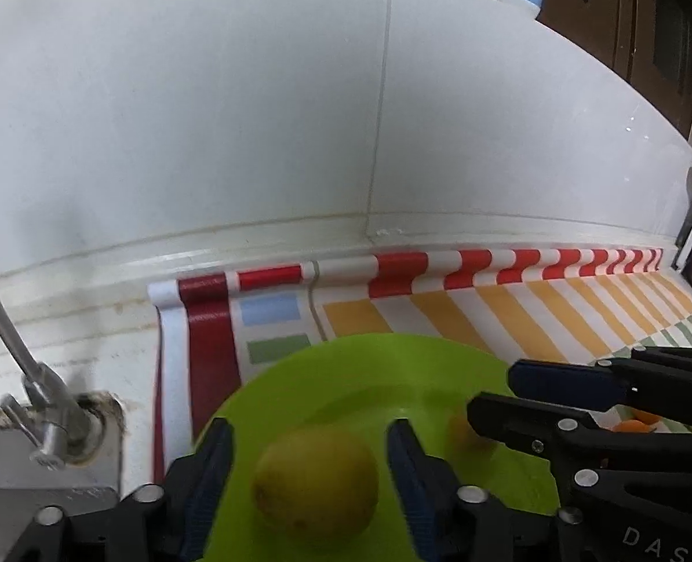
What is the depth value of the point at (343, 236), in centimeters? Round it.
approximately 26 centimeters
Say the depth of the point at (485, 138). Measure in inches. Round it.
approximately 10 inches
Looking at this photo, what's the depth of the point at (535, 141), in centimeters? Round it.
approximately 27 centimeters
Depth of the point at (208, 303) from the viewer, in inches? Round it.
approximately 9 inches
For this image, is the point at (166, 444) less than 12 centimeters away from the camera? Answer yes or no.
no
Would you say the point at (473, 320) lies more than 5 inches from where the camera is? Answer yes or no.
yes
